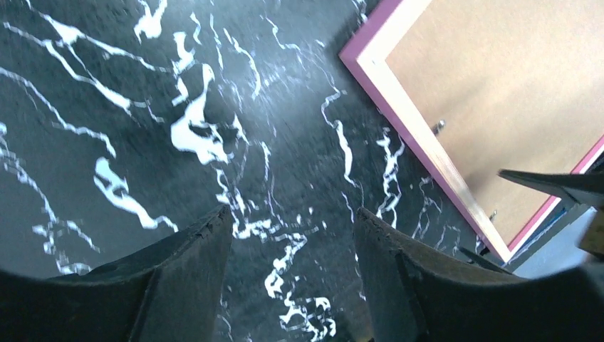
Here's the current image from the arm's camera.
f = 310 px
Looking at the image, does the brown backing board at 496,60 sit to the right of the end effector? yes
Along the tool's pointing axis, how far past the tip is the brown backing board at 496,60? approx. 16.0 cm
